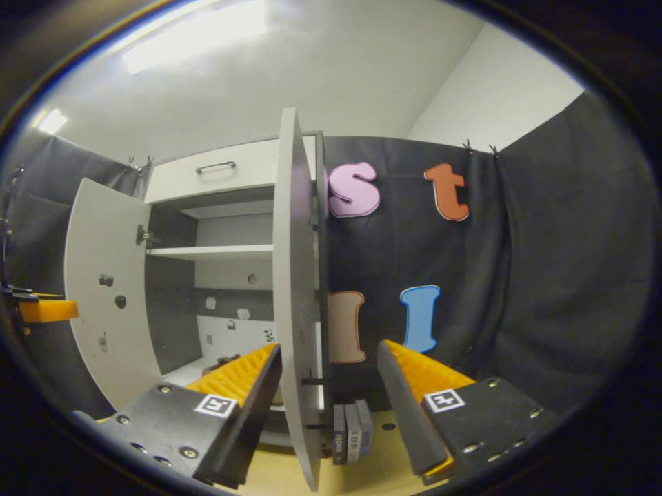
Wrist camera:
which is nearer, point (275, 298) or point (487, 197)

point (275, 298)

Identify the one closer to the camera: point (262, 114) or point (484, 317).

point (484, 317)

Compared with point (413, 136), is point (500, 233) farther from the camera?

no

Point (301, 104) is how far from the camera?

159.0 cm

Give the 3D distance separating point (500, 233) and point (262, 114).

210.6 cm

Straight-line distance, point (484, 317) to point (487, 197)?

59.1 cm

